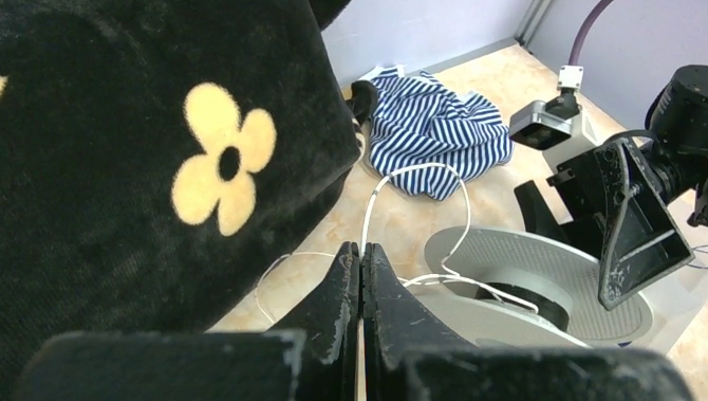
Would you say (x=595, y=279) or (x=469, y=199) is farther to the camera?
(x=469, y=199)

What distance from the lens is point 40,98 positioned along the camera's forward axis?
9.95 inches

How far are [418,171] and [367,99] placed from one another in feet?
0.449

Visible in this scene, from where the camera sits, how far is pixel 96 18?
0.929 feet

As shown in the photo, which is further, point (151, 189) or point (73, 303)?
point (151, 189)

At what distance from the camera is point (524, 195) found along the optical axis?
427 mm

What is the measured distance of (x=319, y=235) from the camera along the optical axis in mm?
540

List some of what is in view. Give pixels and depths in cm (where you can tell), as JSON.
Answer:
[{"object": "pale round spool", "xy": [531, 279], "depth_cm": 34.7}, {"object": "blue-and-white striped cloth", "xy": [435, 131], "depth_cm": 62.6}, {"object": "thin whitish cable", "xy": [414, 169]}]

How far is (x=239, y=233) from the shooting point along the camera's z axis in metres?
0.366

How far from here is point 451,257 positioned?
385 millimetres

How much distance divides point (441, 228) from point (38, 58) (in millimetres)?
448

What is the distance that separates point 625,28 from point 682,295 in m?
0.499

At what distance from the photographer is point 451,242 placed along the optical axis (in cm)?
38.5

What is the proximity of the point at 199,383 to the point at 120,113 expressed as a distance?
282 millimetres

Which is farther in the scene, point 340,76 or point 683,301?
point 340,76

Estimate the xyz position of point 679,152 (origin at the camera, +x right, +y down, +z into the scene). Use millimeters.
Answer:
(268, -39, 366)

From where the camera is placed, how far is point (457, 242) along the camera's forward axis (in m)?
0.379

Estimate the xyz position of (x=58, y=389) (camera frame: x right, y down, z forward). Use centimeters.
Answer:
(-2.0, 1.3, 3.2)
